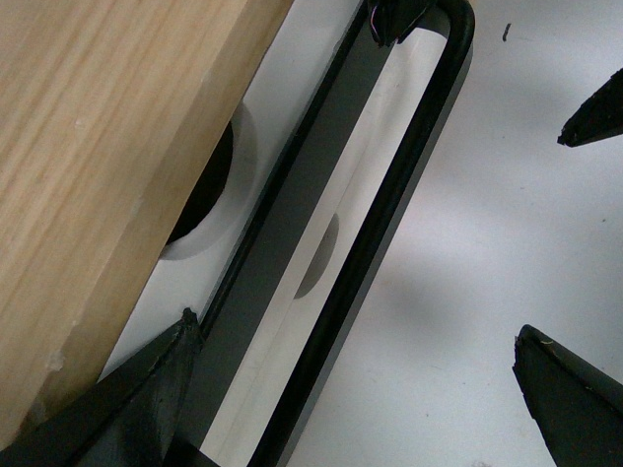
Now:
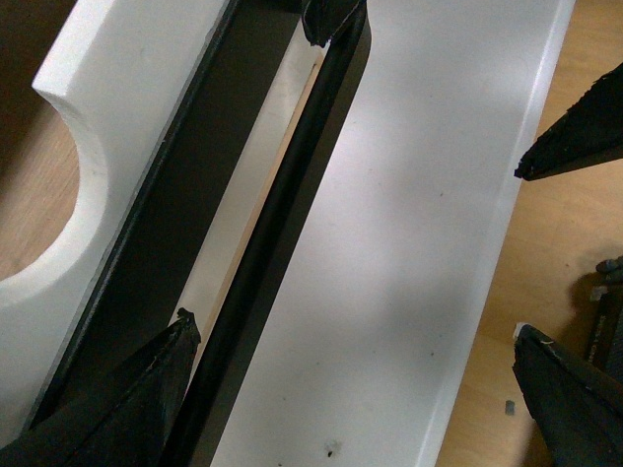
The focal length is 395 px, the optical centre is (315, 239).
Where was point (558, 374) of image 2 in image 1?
on the gripper
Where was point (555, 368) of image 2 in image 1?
on the gripper
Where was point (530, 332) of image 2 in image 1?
on the gripper
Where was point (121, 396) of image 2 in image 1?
on the gripper
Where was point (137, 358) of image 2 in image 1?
on the gripper
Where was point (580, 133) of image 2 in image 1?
on the gripper
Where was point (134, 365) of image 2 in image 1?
on the gripper
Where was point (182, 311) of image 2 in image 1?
on the gripper
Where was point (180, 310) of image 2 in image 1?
on the gripper
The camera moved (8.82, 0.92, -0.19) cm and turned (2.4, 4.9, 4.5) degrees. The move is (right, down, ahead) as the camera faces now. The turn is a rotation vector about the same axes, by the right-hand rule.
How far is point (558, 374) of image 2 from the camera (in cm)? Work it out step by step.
Same point in image 1: it moves with the camera, so can't triangulate
Depth ≈ 8.3 cm
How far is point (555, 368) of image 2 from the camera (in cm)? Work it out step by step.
Same point in image 1: it moves with the camera, so can't triangulate
Depth ≈ 8.3 cm
